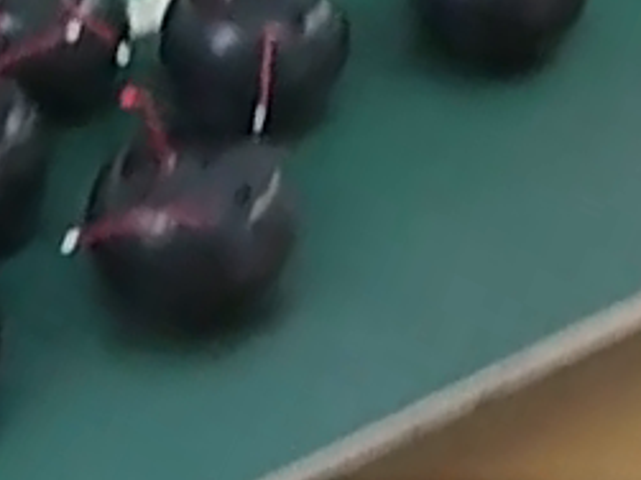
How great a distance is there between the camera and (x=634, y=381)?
157.2 cm

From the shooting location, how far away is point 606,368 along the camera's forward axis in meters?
1.547

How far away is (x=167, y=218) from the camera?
2.763 feet

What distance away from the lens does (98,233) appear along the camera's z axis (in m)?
0.833

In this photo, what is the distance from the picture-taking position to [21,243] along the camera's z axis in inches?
35.88
